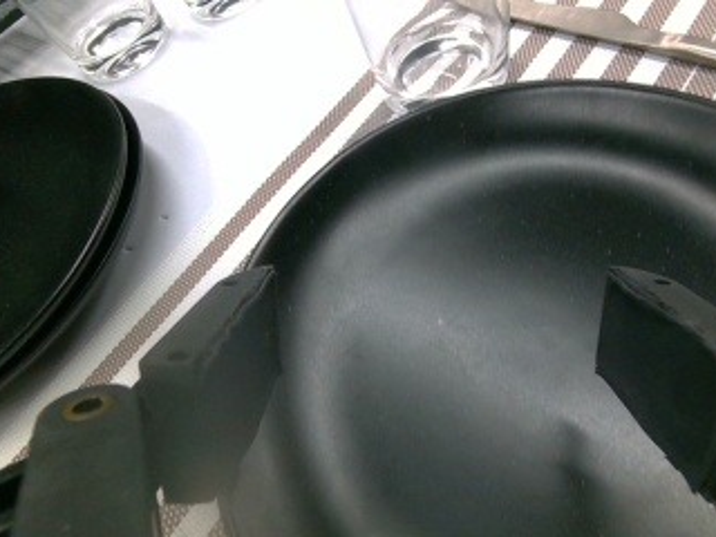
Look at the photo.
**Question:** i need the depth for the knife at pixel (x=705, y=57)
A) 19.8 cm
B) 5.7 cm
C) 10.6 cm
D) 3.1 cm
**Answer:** A)

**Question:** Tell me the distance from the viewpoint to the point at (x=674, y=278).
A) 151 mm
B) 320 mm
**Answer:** A)

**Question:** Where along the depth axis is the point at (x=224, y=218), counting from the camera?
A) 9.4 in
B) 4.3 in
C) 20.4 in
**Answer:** A)

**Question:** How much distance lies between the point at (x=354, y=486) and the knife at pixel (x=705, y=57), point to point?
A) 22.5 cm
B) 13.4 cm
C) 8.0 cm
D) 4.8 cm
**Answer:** A)

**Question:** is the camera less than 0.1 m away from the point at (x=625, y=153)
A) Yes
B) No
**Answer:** B)

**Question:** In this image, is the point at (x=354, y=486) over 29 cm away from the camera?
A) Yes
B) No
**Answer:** B)

